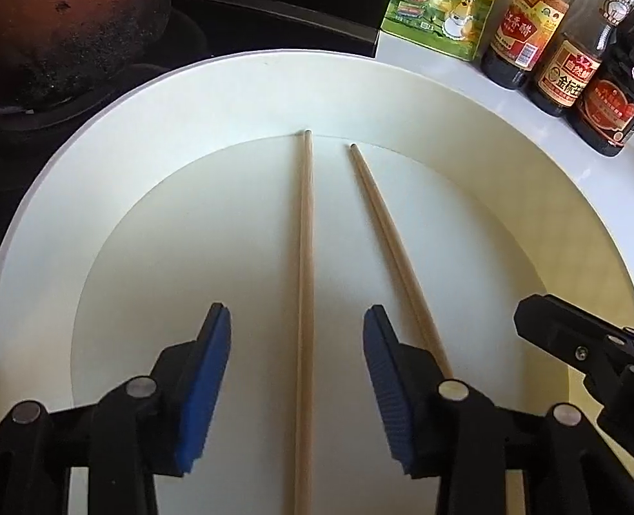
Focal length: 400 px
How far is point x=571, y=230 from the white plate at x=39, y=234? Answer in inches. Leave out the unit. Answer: 10.6
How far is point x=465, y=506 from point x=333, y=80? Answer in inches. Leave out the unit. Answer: 8.4
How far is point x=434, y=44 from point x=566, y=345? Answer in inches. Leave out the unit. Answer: 16.2
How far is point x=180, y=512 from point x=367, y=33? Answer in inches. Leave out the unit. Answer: 17.7
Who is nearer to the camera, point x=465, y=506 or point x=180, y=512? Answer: point x=465, y=506
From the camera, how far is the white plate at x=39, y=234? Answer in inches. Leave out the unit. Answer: 4.6
